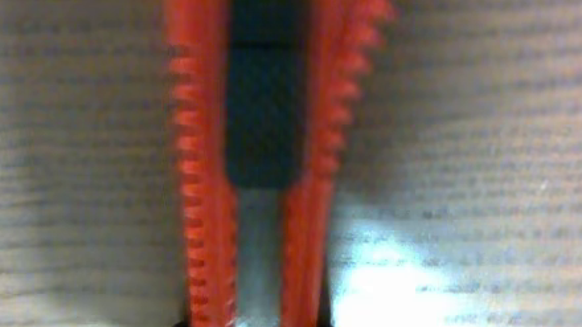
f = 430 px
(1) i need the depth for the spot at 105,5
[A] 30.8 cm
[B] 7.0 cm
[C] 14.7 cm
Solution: B
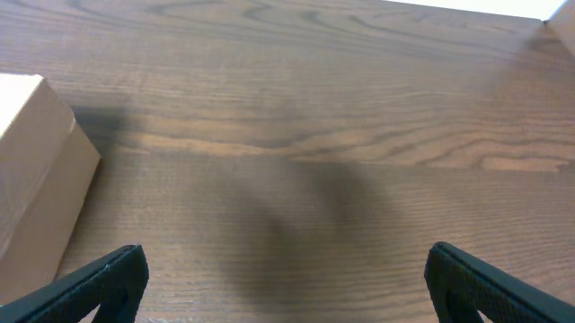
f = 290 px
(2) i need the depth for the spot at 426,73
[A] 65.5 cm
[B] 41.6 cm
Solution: B
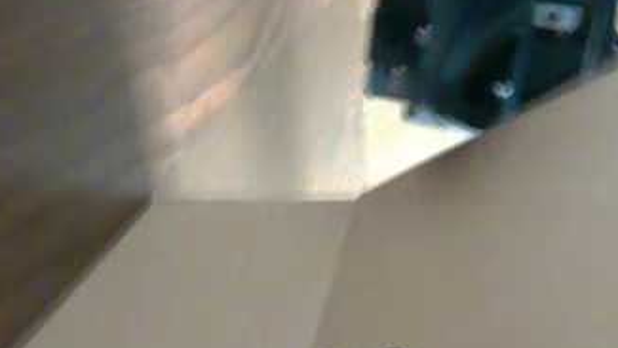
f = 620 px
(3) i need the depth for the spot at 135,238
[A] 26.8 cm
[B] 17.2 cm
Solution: A
